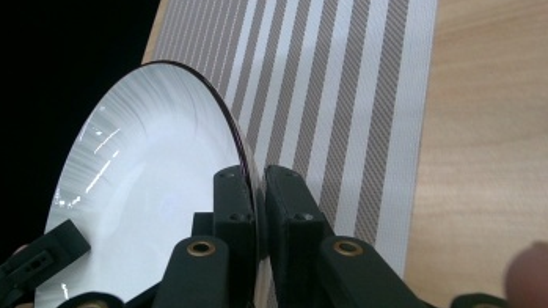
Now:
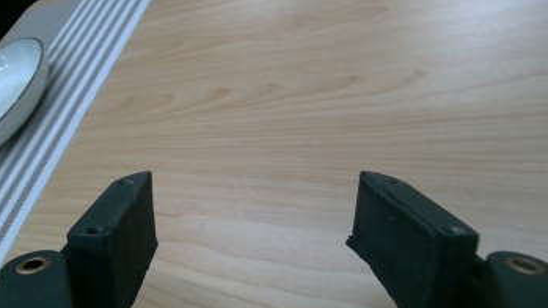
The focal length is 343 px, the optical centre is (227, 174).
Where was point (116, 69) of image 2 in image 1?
[452, 41]
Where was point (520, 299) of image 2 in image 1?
on the gripper
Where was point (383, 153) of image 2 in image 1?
out of view
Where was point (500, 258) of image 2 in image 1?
on the gripper
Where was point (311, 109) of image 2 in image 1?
out of view
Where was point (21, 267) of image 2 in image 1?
on the gripper
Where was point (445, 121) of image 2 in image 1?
out of view
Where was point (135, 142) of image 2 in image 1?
out of view
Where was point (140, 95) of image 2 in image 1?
out of view
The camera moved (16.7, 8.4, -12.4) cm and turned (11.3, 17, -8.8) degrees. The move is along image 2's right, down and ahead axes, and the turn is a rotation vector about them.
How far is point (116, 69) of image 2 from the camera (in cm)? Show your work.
In image 1: (452, 41)
Lens distortion: small
With the camera's turn undone = (452, 41) rotated by (-11.3, -17, 8.8) degrees = (331, 149)
Shift in x = 331 - 116 = 215 px
Pixels from centre = 331 - 227 = 104 px
Depth = (focal length * move right - pixels from centre * move ahead) / shift = (343 * 16.7 - 104 * (-12.4)) / 215 = (5728.1 - (-1289.6)) / 215 = 7017.7 / 215 = 32.6 cm
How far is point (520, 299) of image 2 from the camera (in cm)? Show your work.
In image 1: it moves with the camera, so can't triangulate
Depth ≈ 5.5 cm
